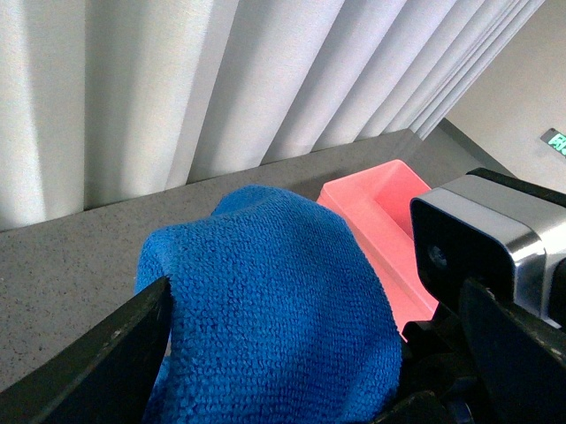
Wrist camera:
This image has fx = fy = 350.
Q: In the gripper's frame, what is the left/right and up/down move toward the blue towel at column 286, row 337 in centimetres?
A: left: 1, then down: 1
